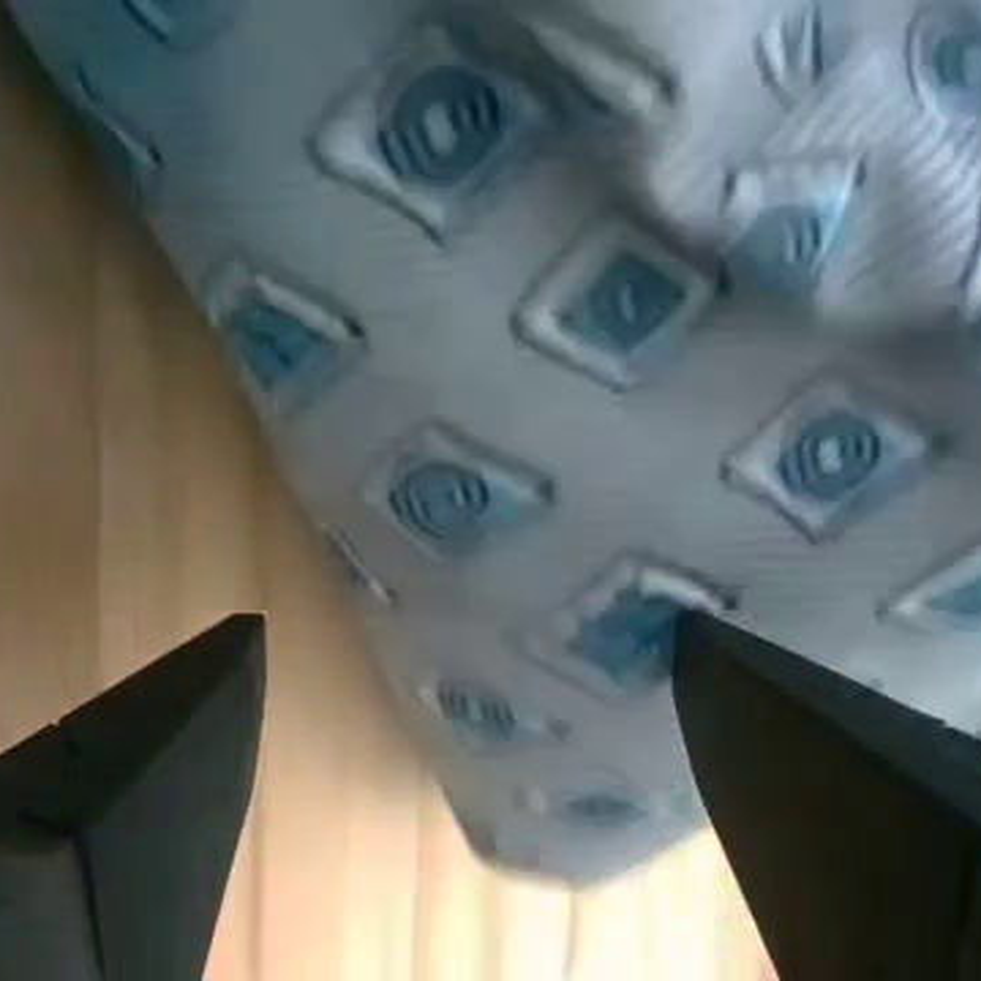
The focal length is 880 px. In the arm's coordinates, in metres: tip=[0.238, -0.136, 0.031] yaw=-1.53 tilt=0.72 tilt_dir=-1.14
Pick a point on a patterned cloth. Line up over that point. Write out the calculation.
Patterned cloth: at (745, 301)
Spot straight below the gripper: (401, 619)
Error right in the image ≈ 0.013 m
Error up in the image ≈ 0.042 m
Image right, in the arm's axes = (cos(yaw), sin(yaw)) = (cos(-1.53), sin(-1.53)) = (0.041, -0.999)
Image up, in the arm's axes = (-sin(yaw), cos(yaw)) = (0.999, 0.041)
Move = error right * image right + error up * image up = 0.013 * (0.041, -0.999) + 0.042 * (0.999, 0.041) = (0.042, -0.011) m
Target = tip + move = (0.238, -0.136) + (0.042, -0.011) = (0.280, -0.147) m
Length of the move = sqrt(0.042^2 + (-0.011)^2) = 0.043 m
Lined up already (within 0.02 m)? 0.043 >= 0.02, so no
